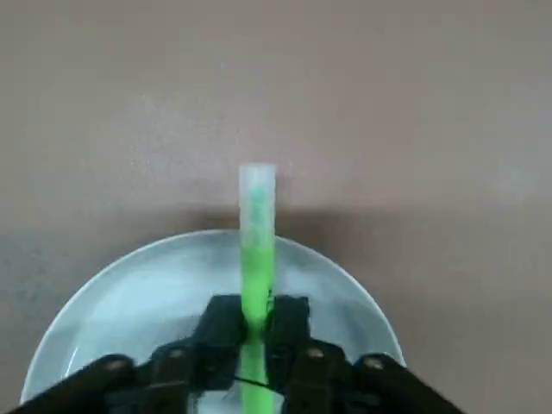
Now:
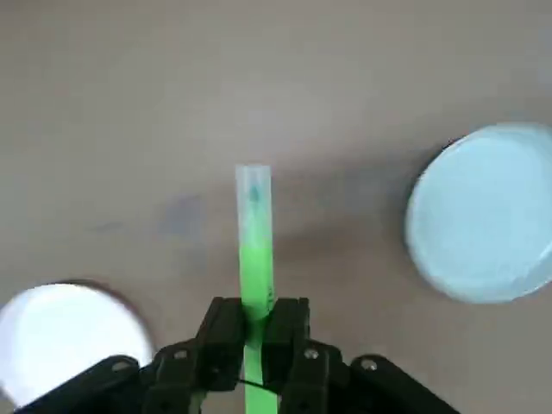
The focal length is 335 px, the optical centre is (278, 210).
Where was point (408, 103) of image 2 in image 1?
[104, 146]
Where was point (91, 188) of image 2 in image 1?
out of view
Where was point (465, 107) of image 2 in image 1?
[215, 180]
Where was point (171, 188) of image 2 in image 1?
out of view
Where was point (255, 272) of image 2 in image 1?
moved
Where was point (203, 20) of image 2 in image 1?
out of view
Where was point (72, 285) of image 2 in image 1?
out of view
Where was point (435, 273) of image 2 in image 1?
out of view
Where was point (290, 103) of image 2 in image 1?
out of view
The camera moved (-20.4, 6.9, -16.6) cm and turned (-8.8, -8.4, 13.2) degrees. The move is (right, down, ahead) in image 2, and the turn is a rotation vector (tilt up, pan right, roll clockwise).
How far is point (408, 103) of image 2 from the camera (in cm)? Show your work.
Match in image 1: (104, 146)
Lens distortion: small
Corrected for the turn = (104, 146) rotated by (8.8, 8.4, -13.2) degrees = (143, 132)
Shift in x = 143 - 408 = -265 px
Pixels from centre = 143 - 278 = -135 px
Depth = (focal length * move right - pixels from centre * move ahead) / shift = (335 * (-20.4) - (-135) * (-16.6)) / (-265) = (-6834 - 2241) / (-265) = -9075 / (-265) = 34.2 cm
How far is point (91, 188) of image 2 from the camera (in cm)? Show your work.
Match in image 1: out of view, so can't triangulate
Depth by eye ≈ 36.5 cm
